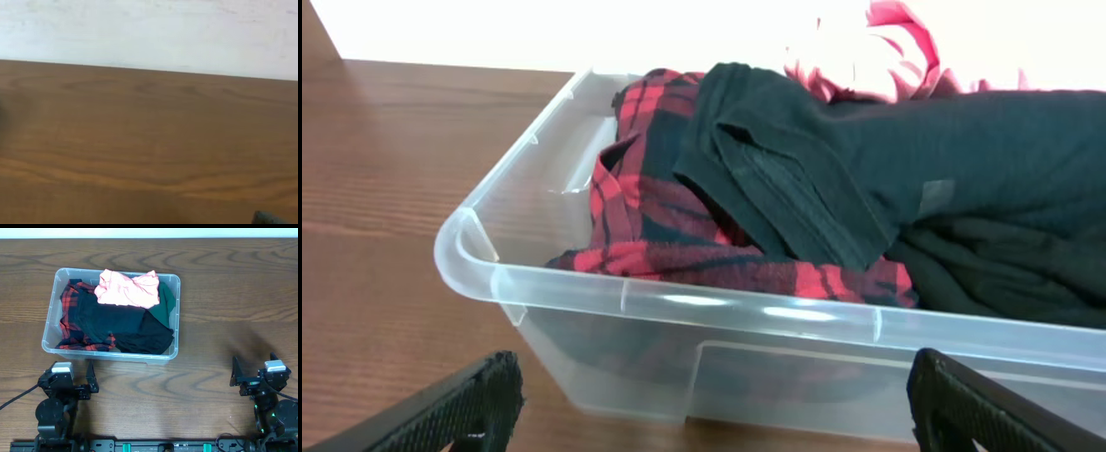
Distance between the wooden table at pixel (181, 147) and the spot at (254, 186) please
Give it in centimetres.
10.3

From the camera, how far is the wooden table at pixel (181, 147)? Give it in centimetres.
40.4

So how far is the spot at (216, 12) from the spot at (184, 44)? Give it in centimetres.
8.2

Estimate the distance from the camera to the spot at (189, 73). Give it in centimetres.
62.3

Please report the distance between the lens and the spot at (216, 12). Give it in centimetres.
57.9

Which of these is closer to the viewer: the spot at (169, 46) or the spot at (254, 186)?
spot at (254, 186)

